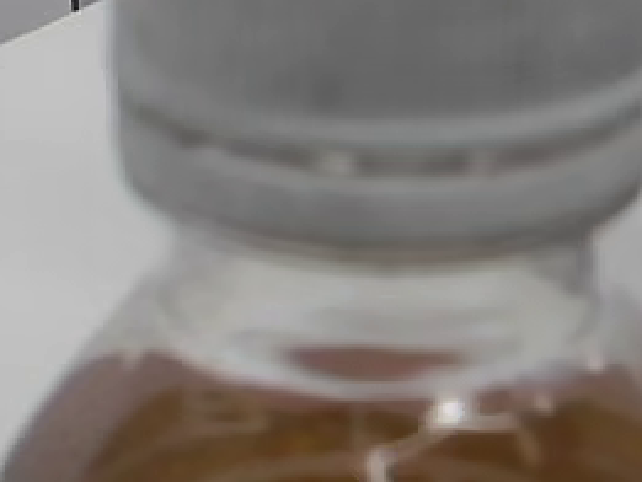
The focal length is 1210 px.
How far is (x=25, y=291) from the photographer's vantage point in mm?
427

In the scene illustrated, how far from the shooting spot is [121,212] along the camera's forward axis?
0.479m

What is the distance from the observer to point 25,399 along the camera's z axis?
1.214 ft

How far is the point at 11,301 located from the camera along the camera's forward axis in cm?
42.0

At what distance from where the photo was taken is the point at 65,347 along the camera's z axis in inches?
15.50

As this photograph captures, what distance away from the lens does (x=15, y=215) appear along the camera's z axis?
1.564 feet
